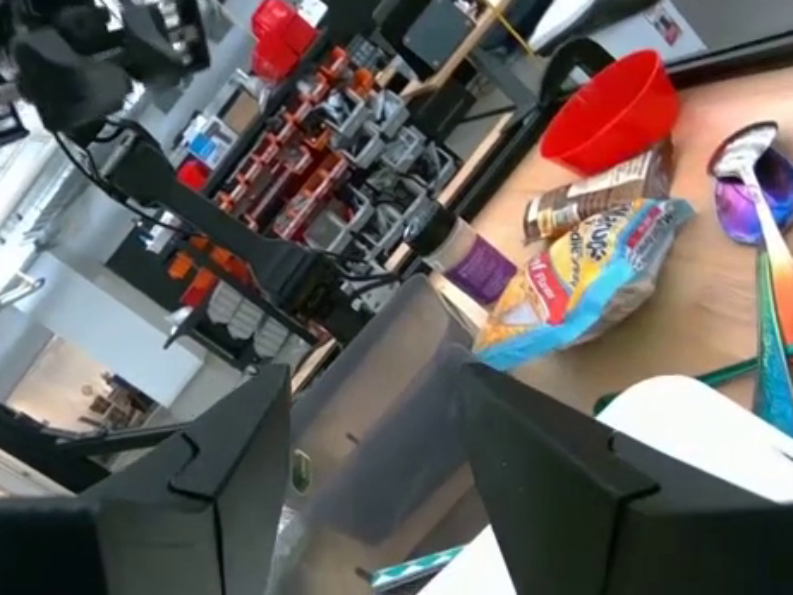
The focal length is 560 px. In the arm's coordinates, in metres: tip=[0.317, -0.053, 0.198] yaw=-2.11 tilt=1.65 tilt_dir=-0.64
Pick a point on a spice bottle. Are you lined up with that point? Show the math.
Spice bottle: at (445, 240)
Going straight down, the gripper lands: below the picture
Offset right in the picture ≈ 0.040 m
Offset up in the picture ≈ 0.349 m
Picture right, in the arm's axes = (cos(yaw), sin(yaw)) = (cos(-2.11), sin(-2.11)) = (-0.513, -0.858)
Picture up, in the arm's axes = (-sin(yaw), cos(yaw)) = (0.858, -0.513)
Move = offset right × picture right + offset up × picture up = 0.040 × (-0.513, -0.858) + 0.349 × (0.858, -0.513) = (0.279, -0.213) m
Goal = tip + move = (0.317, -0.053) + (0.279, -0.213) = (0.596, -0.266) m
Distance to move = √(0.279² + (-0.213)²) = 0.351 m
Lined up (within 0.02 m)? 0.351 ≥ 0.02, so no
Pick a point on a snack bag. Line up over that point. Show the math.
Snack bag: at (586, 283)
Going straight down, the gripper lands: below the picture
Offset right in the picture ≈ 0.067 m
Offset up in the picture ≈ 0.200 m
Picture right, in the arm's axes = (cos(yaw), sin(yaw)) = (cos(-2.11), sin(-2.11)) = (-0.513, -0.858)
Picture up, in the arm's axes = (-sin(yaw), cos(yaw)) = (0.858, -0.513)
Move = offset right × picture right + offset up × picture up = 0.067 × (-0.513, -0.858) + 0.200 × (0.858, -0.513) = (0.137, -0.160) m
Goal = tip + move = (0.317, -0.053) + (0.137, -0.160) = (0.454, -0.213) m
Distance to move = √(0.137² + (-0.160)²) = 0.211 m
Already lined up (within 0.02 m)? 0.211 ≥ 0.02, so no
